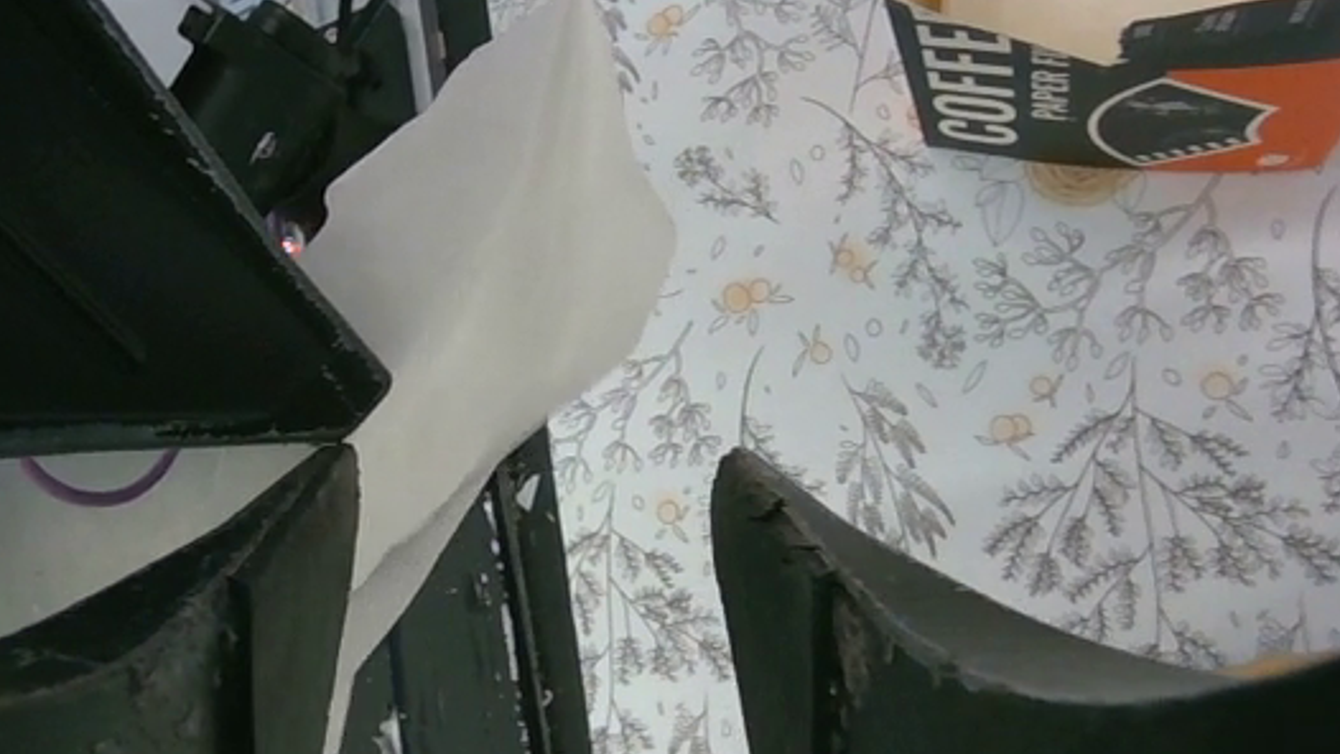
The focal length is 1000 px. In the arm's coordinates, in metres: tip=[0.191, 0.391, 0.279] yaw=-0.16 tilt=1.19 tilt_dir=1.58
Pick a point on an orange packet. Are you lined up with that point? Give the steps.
Orange packet: at (1162, 95)
Where the gripper would land if lowered vertically: (814, 561)
Offset right in the image ≈ 0.128 m
Offset up in the image ≈ 0.130 m
Image right, in the arm's axes = (cos(yaw), sin(yaw)) = (cos(-0.16), sin(-0.16)) = (0.987, -0.159)
Image up, in the arm's axes = (-sin(yaw), cos(yaw)) = (0.159, 0.987)
Move = offset right * image right + offset up * image up = 0.128 * (0.987, -0.159) + 0.130 * (0.159, 0.987) = (0.147, 0.108) m
Goal = tip + move = (0.191, 0.391) + (0.147, 0.108) = (0.338, 0.499) m
Distance to move = sqrt(0.147^2 + 0.108^2) = 0.182 m
Lined up (within 0.02 m)? 0.182 >= 0.02, so no
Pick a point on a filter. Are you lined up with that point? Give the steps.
Filter: at (503, 273)
Where the gripper would land if lowered vertically: (814, 561)
Offset right in the image ≈ -0.002 m
Offset up in the image ≈ 0.030 m
Image right, in the arm's axes = (cos(yaw), sin(yaw)) = (cos(-0.16), sin(-0.16)) = (0.987, -0.159)
Image up, in the arm's axes = (-sin(yaw), cos(yaw)) = (0.159, 0.987)
Move = offset right * image right + offset up * image up = -0.002 * (0.987, -0.159) + 0.030 * (0.159, 0.987) = (0.003, 0.030) m
Goal = tip + move = (0.191, 0.391) + (0.003, 0.030) = (0.194, 0.421) m
Distance to move = sqrt(0.003^2 + 0.030^2) = 0.030 m
Lined up (within 0.02 m)? 0.030 >= 0.02, so no
